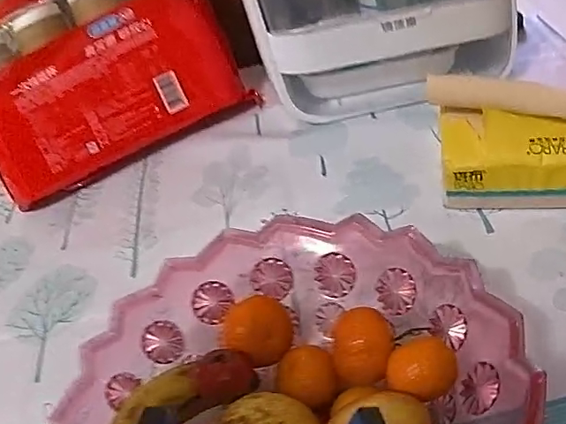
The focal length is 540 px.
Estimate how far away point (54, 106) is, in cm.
51.6
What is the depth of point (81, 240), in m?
0.523
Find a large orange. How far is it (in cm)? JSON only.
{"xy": [255, 328], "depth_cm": 32.9}
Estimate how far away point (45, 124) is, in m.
0.522
